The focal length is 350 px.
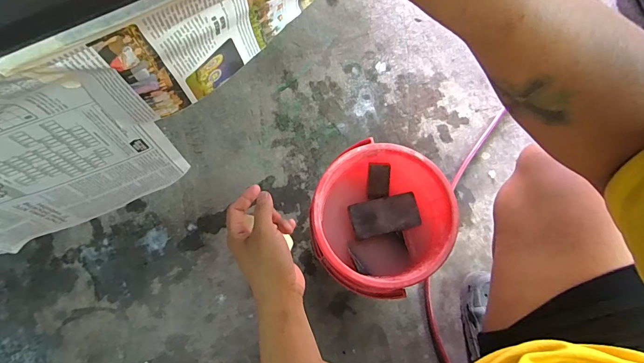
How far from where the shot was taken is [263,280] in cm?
38.5

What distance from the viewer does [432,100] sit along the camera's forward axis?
92.0cm

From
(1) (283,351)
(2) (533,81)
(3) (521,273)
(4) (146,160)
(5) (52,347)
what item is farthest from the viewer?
(5) (52,347)

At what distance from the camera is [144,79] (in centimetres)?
30.8

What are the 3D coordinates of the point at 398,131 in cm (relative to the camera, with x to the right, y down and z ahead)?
(19.5, -12.6, 89.4)

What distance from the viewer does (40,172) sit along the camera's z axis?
0.38 meters

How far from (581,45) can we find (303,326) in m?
0.35

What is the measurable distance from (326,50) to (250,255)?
0.70m

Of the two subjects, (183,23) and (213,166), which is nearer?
(183,23)

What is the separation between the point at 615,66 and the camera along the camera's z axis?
22.4 centimetres

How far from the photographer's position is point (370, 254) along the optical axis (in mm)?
661

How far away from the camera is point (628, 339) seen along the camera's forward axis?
0.43 meters

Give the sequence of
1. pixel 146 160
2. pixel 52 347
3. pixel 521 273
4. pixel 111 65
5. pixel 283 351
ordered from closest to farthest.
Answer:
pixel 111 65 < pixel 283 351 < pixel 146 160 < pixel 521 273 < pixel 52 347

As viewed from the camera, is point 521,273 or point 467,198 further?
point 467,198

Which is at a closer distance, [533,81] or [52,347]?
[533,81]

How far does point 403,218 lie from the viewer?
658 millimetres

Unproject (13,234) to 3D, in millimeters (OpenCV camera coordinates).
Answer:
(-400, 69, 457)

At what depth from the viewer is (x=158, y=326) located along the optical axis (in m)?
0.75

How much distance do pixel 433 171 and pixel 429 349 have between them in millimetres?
409

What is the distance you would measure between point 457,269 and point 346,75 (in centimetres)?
55.5

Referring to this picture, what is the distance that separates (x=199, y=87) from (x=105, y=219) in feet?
1.97

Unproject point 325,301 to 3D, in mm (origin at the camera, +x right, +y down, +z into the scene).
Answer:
(9, 265, 780)

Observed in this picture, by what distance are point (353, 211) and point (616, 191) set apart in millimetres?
425
